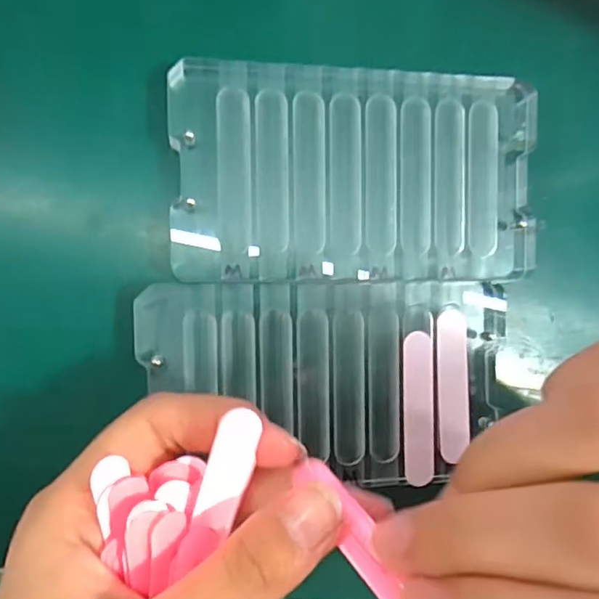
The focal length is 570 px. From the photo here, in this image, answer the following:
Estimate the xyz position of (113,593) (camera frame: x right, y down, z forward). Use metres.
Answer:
(-0.043, 0.068, 0.129)

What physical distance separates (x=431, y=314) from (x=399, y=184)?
44 millimetres

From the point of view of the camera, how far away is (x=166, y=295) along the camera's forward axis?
17.5 centimetres

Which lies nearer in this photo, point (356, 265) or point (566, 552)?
point (566, 552)

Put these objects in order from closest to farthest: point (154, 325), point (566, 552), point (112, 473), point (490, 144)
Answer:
1. point (566, 552)
2. point (112, 473)
3. point (154, 325)
4. point (490, 144)

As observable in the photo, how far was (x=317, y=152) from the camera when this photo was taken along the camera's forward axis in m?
0.184

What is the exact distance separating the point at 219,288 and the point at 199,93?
6.4 cm

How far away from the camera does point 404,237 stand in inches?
7.47

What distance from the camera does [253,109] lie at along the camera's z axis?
0.593 feet

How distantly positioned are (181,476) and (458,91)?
14.9 centimetres

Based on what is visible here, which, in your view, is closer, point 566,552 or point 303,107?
point 566,552

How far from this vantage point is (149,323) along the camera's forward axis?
0.570 ft

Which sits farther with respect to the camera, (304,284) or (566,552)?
(304,284)

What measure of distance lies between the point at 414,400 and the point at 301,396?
3.8 centimetres

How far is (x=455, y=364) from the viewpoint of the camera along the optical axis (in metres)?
0.191

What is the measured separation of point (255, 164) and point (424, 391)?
9.2 centimetres

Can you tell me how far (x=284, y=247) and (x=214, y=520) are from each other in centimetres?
8.5

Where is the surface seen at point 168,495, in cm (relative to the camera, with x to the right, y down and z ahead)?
(-3.2, 4.8, 13.7)

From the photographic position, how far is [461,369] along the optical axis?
7.52 inches

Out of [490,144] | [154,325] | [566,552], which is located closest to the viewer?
[566,552]

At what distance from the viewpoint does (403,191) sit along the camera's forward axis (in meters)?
0.190

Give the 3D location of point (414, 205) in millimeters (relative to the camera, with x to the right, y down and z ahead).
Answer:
(38, -31, 191)

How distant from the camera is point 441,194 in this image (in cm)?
19.2
